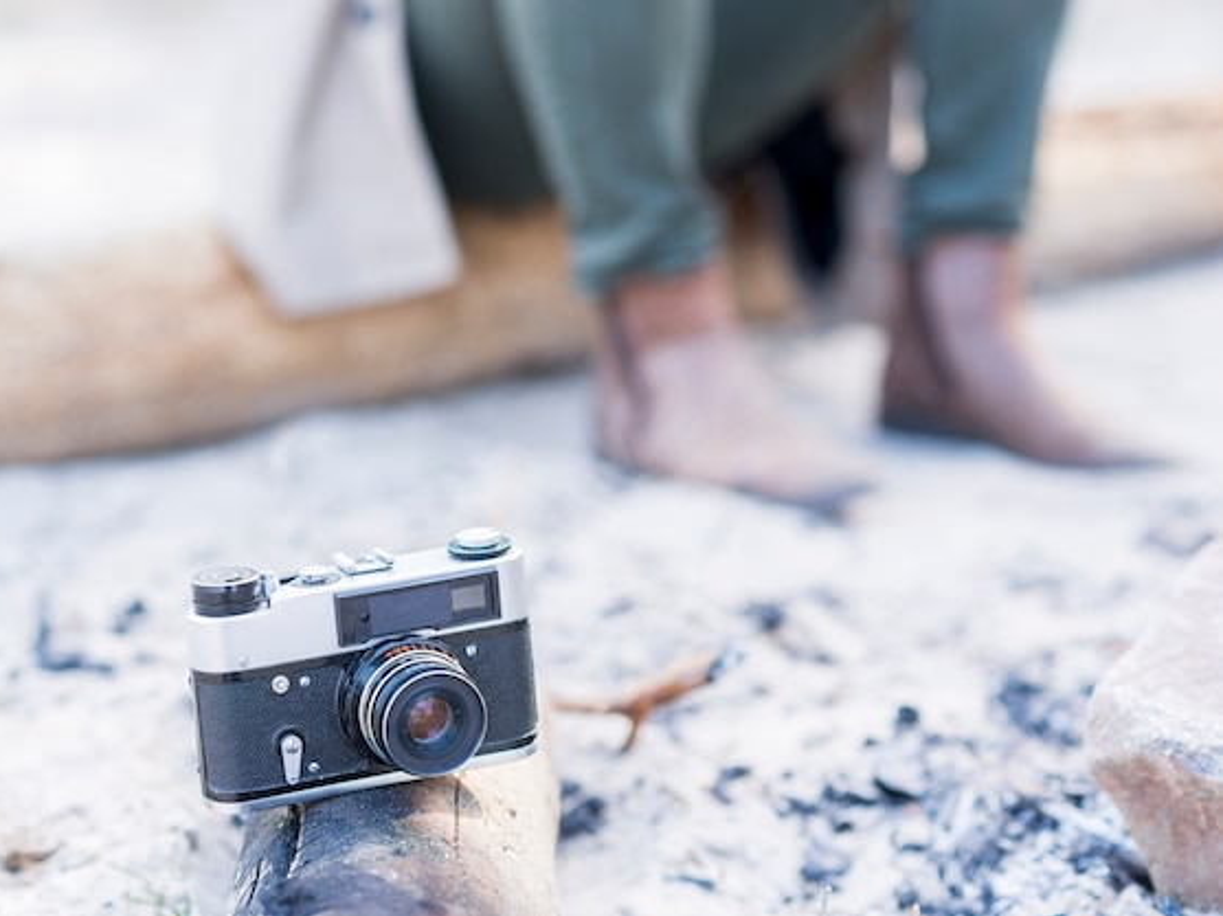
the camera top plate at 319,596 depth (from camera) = 0.947 metres
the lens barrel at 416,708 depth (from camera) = 0.942 metres
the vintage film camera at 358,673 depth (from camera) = 0.952 metres
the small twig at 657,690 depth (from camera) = 1.174 metres
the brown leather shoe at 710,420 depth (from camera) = 1.510 metres
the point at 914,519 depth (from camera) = 1.448 metres
